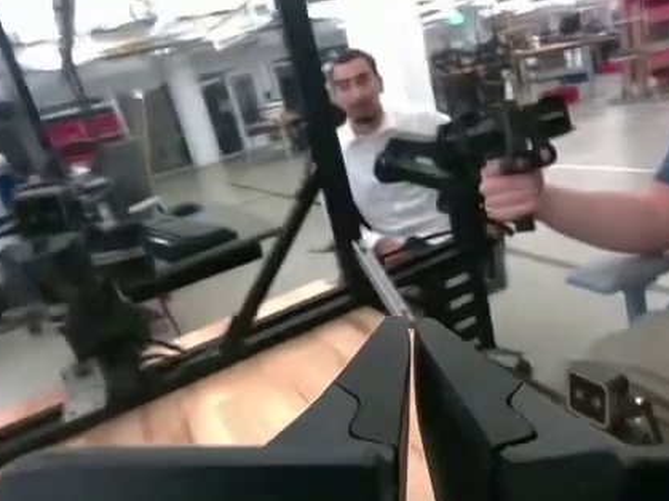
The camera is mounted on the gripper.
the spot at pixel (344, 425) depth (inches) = 2.4
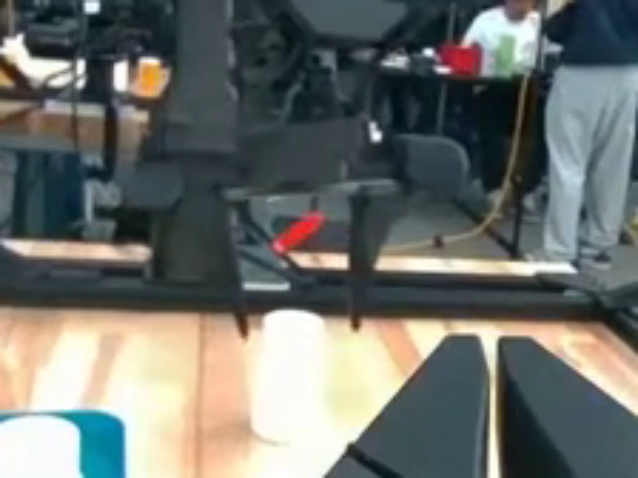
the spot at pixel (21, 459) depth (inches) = 14.6
